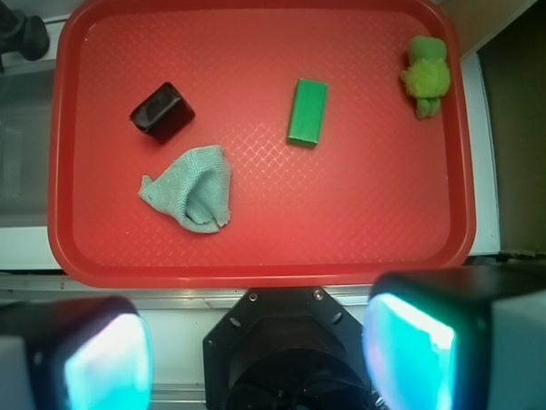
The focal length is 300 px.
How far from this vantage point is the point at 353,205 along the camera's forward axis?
0.967 ft

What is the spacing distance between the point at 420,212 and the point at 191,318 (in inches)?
9.81

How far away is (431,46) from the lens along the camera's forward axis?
282 mm

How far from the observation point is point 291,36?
30.7 centimetres

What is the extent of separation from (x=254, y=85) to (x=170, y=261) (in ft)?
0.634

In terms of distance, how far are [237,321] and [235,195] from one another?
0.118 metres

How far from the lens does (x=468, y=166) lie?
29.2 cm

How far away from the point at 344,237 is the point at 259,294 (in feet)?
0.324

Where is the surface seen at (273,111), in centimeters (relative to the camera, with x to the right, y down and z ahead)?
(0.1, -9.4, 29.9)

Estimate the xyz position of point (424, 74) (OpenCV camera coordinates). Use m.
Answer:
(0.145, -0.126, 0.282)

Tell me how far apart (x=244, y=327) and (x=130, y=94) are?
255mm

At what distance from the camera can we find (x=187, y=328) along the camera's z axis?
278 millimetres

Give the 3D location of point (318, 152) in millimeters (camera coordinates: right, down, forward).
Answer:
(46, -52, 297)

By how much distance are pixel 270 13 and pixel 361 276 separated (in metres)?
0.285

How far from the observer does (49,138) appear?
27.4 centimetres

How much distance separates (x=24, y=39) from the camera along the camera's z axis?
275mm

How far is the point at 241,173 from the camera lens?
0.291 meters

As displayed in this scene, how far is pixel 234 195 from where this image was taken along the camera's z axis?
28.9 centimetres
